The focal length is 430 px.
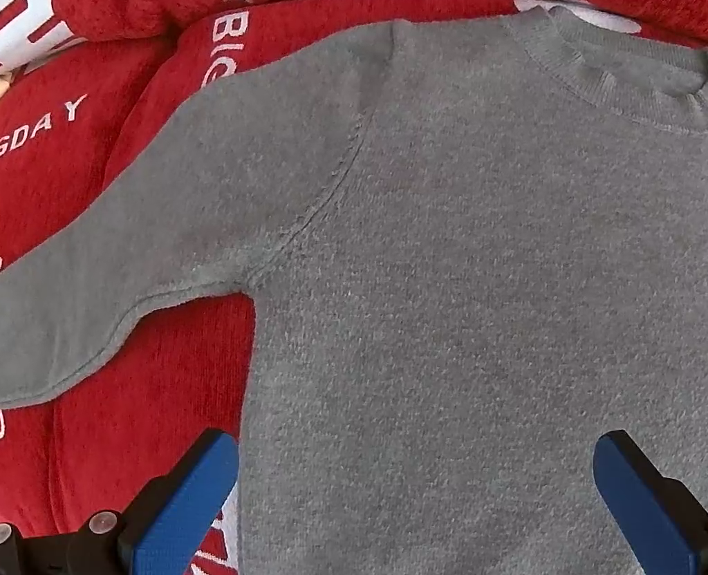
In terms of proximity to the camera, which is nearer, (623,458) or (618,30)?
(623,458)

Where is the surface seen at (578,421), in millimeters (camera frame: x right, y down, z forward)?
(102, 62, 170)

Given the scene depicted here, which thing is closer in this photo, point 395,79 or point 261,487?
point 261,487

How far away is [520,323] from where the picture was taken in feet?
0.605

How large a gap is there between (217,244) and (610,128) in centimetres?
22.2

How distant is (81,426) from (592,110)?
38.4 centimetres

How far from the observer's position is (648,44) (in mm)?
212

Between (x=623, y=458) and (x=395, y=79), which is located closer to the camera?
(x=623, y=458)

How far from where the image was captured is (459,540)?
16.9cm

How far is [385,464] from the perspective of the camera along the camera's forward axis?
18.3 centimetres

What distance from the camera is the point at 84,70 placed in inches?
12.77

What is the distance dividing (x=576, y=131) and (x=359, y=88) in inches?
4.87

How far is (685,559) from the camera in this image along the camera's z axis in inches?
1.77

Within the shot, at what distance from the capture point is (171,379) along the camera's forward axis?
22.3 centimetres

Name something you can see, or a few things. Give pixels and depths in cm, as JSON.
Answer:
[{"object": "red sofa cover", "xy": [133, 413], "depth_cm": 22.7}]

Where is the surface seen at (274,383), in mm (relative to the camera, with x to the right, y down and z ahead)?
(-38, 45, 198)

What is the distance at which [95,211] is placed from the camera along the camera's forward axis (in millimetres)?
228

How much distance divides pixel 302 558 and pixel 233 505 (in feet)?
0.148
